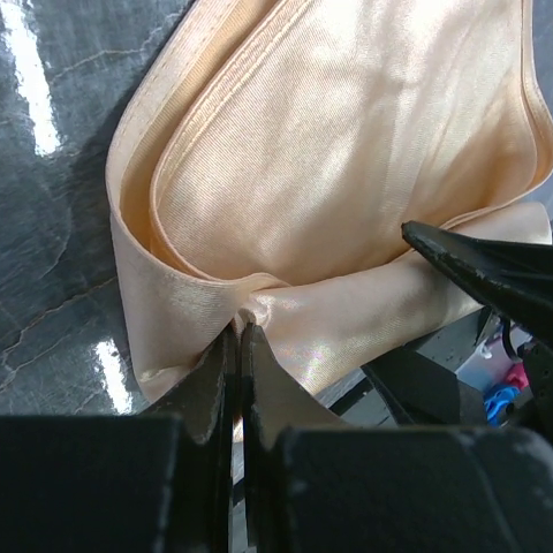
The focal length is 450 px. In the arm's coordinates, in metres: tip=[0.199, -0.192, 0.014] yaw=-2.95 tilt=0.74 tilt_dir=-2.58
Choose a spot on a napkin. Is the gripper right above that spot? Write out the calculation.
Napkin: at (354, 150)
Going straight down, the gripper lands at: (219, 318)
Error right in the picture ≈ 0.062 m
Error up in the picture ≈ 0.045 m
Picture right, in the arm's axes = (cos(yaw), sin(yaw)) = (cos(-2.95), sin(-2.95)) = (-0.982, -0.190)
Picture up, in the arm's axes = (-sin(yaw), cos(yaw)) = (0.190, -0.982)
Move = error right × picture right + error up × picture up = 0.062 × (-0.982, -0.190) + 0.045 × (0.190, -0.982) = (-0.052, -0.056) m
Goal = tip + move = (0.199, -0.192) + (-0.052, -0.056) = (0.147, -0.248) m
Length of the move = √((-0.052)² + (-0.056)²) = 0.076 m
Lined up (within 0.02 m)? 0.076 ≥ 0.02, so no
